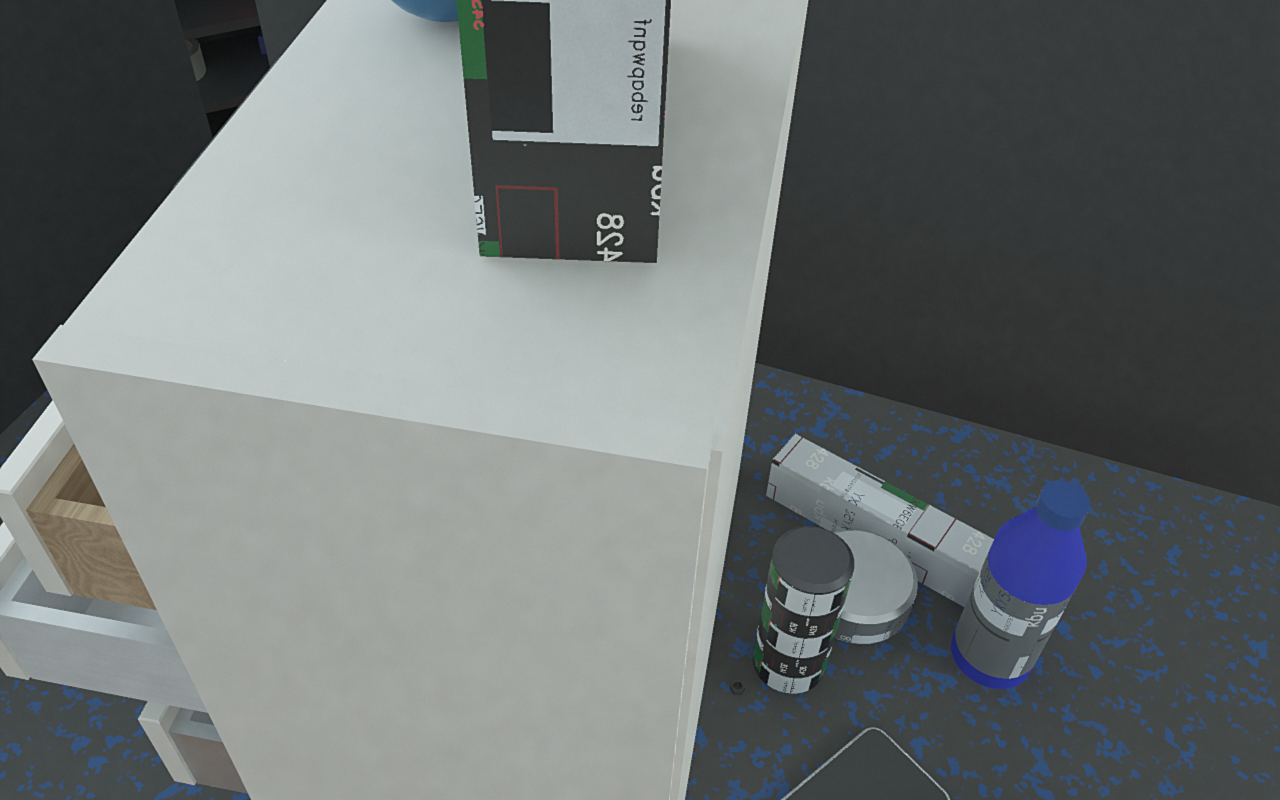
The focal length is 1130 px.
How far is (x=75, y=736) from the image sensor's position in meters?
0.765

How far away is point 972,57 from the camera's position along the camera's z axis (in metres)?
0.922

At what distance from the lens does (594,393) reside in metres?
0.342

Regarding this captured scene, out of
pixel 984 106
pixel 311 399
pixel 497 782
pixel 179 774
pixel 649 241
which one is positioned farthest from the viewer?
pixel 984 106

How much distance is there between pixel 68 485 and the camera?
47.1 cm

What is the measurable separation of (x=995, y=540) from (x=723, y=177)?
422 millimetres

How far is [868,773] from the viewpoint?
2.481 feet

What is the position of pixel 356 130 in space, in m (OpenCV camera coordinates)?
(-0.110, -0.104, 0.437)

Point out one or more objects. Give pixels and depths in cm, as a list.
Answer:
- bottle [1023, 588]: 72.9 cm
- can [801, 608]: 72.4 cm

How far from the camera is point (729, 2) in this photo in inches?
20.43

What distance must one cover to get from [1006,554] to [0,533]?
58.0 cm

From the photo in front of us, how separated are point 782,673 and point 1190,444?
0.569 metres

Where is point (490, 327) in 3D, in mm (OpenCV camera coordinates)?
(-48, -23, 361)

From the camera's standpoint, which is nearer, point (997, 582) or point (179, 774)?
point (179, 774)

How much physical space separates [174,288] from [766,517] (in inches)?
24.26

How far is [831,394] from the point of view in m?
1.014

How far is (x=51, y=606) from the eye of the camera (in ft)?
1.863

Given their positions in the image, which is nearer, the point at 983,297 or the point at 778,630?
the point at 778,630
